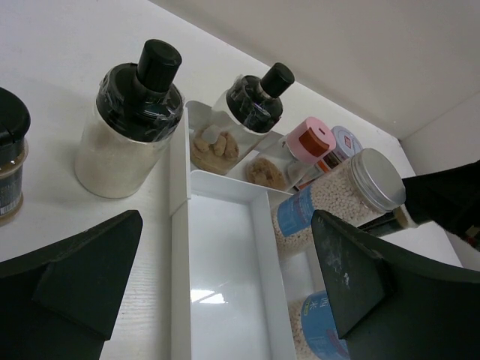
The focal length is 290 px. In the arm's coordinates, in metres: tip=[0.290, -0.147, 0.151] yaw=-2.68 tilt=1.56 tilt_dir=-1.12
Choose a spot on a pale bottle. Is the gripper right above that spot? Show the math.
Pale bottle: at (128, 146)
Where the gripper would land: (135, 292)
Error right in the image ≈ -0.049 m
Error up in the image ≈ 0.072 m
Image right, in the arm's axes = (cos(yaw), sin(yaw)) = (cos(-2.68), sin(-2.68)) = (-0.895, -0.445)
Image up, in the arm's axes = (-sin(yaw), cos(yaw)) = (0.445, -0.895)
Move = error right × image right + error up × image up = -0.049 × (-0.895, -0.445) + 0.072 × (0.445, -0.895) = (0.076, -0.043) m
Target = tip + move = (0.290, -0.147) + (0.076, -0.043) = (0.366, -0.190) m
Distance to move = √(0.076² + (-0.043)²) = 0.087 m
Lined up (within 0.02 m)? 0.087 ≥ 0.02, so no
